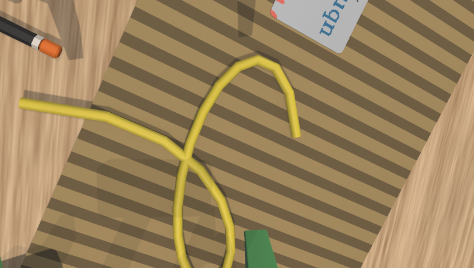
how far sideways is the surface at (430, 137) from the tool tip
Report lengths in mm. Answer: Close to 178 mm to the right.
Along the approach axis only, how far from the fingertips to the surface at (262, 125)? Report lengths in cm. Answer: About 12.7 cm, forward only.
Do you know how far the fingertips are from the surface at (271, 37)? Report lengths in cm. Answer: 15.9 cm.
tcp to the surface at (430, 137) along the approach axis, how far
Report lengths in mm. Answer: Around 151 mm forward.
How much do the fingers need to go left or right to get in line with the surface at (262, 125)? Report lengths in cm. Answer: My estimate is 5.5 cm to the right.
